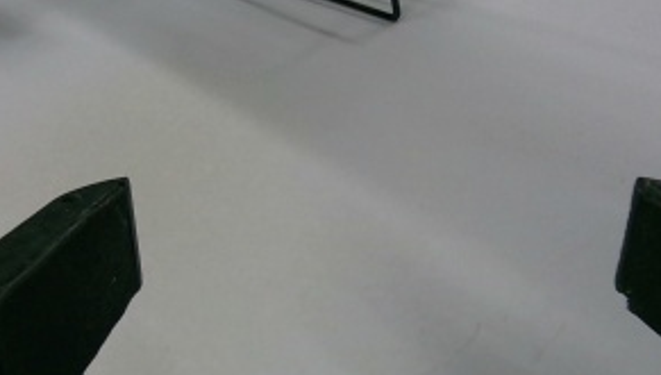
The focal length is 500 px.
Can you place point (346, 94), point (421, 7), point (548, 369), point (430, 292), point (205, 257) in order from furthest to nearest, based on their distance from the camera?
point (421, 7) → point (346, 94) → point (205, 257) → point (430, 292) → point (548, 369)

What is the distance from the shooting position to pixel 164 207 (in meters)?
0.223

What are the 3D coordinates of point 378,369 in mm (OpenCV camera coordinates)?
(15, 57, 159)

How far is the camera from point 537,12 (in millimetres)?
253

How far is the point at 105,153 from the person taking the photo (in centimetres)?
25.7

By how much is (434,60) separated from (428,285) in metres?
0.124

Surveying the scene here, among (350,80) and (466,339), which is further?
(350,80)

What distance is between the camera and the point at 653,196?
0.266ft

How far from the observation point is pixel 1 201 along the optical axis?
0.827ft

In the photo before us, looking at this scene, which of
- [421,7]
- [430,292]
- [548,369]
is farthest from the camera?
[421,7]

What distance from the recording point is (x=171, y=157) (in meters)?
0.244

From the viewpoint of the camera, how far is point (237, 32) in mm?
304

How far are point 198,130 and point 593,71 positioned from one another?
0.190m

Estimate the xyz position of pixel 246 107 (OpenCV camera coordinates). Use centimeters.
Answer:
(-4.4, -4.1, 25.5)

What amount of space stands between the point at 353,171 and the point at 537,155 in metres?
0.075

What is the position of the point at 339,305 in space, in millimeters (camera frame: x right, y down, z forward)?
(3, 41, 175)

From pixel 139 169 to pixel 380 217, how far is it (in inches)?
4.93

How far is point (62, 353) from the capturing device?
70mm

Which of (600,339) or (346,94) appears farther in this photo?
(346,94)

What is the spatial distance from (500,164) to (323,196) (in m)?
0.073

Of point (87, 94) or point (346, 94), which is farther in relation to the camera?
point (87, 94)

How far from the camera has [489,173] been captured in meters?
0.196

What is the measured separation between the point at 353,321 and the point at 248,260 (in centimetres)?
5.0
